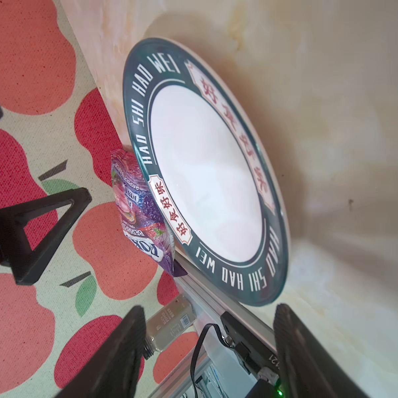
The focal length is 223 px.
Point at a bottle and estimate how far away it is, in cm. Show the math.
Pixel: (169, 323)
Endpoints: (154, 314), (175, 339)
Span in pixels = sqrt((175 - 154)^2 + (339 - 314)^2) = 33 px
Real span ≈ 5.5 cm
Distance = focal length * real span / span in pixels = 223 * 5.5 / 33 = 37.2 cm
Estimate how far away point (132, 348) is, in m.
0.080
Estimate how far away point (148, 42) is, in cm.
12.0
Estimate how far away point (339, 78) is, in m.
0.072
